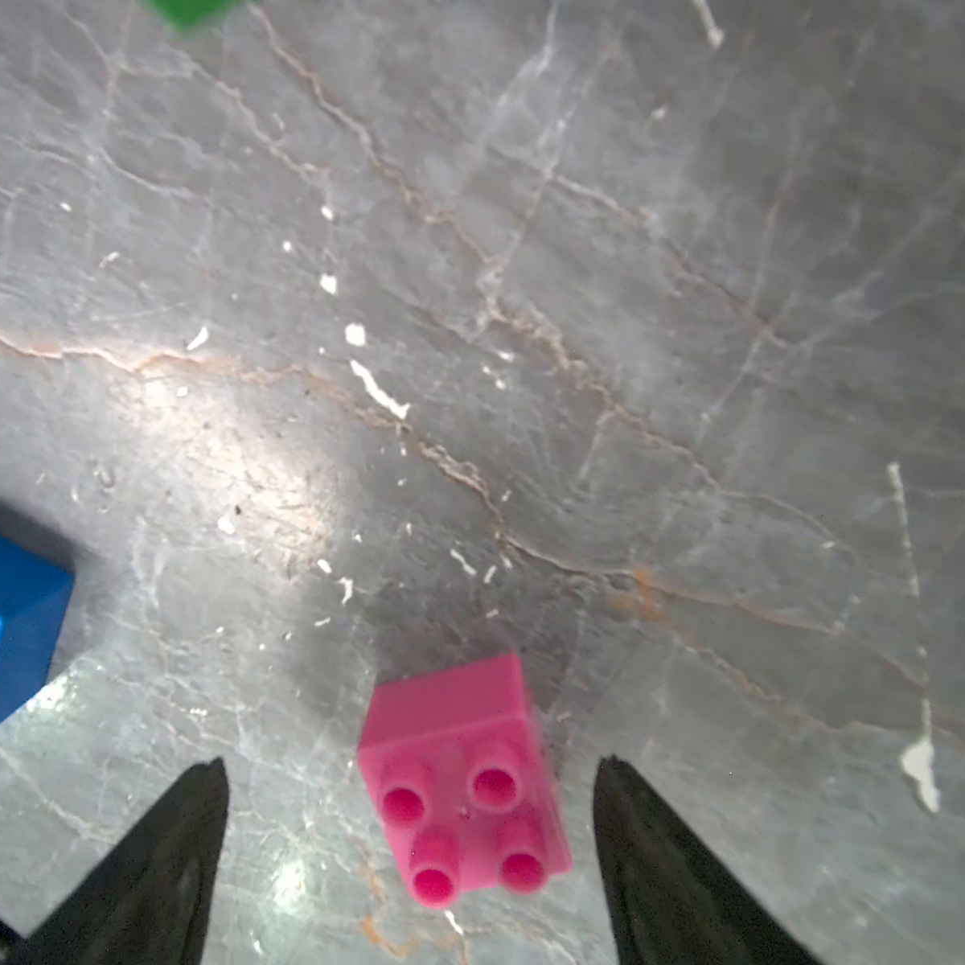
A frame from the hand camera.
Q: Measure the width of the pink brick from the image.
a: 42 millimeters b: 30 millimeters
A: b: 30 millimeters
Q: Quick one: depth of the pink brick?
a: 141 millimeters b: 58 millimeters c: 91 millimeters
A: c: 91 millimeters
